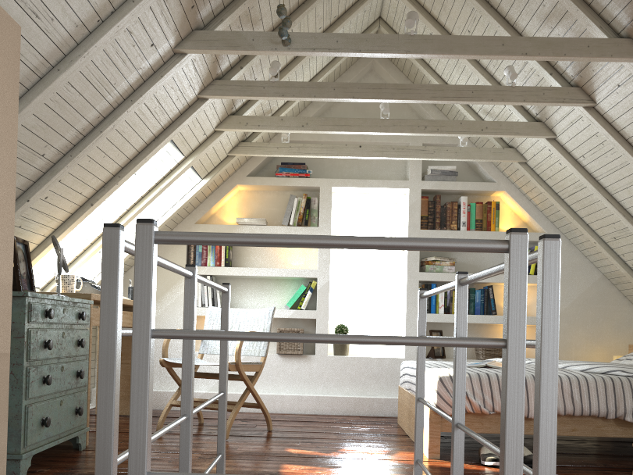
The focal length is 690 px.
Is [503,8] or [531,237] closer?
[503,8]

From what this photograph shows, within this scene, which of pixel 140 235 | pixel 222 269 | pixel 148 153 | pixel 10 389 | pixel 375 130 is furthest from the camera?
pixel 222 269

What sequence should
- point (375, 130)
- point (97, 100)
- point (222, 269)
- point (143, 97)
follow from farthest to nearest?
point (222, 269) > point (375, 130) > point (143, 97) > point (97, 100)

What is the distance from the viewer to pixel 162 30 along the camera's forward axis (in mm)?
2992

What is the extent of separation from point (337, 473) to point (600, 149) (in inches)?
95.7

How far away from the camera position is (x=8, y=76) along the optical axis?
2.09 meters

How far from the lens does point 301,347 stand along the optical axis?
525 cm

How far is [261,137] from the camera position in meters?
5.28

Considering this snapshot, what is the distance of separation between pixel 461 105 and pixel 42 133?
3099 millimetres

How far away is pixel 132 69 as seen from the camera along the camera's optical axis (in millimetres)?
3040

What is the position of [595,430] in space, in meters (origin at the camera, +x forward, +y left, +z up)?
(3.45, -1.43, -0.99)

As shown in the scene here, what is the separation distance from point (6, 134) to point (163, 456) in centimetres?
183

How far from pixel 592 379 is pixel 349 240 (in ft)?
8.85

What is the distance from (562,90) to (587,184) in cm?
87

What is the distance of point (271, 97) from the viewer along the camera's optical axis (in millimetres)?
3767

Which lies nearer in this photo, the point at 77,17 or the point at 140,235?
the point at 140,235

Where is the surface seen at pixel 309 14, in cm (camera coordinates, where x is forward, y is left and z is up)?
(408, 4, 125)

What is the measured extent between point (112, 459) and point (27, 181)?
86.3 inches

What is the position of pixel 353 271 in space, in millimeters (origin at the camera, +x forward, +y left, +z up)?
(5739, -306, -285)

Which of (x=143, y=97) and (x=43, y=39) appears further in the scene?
(x=143, y=97)

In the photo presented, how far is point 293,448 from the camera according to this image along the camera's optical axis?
3.62 meters

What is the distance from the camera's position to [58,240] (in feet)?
12.3

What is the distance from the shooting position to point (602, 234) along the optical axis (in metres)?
4.86
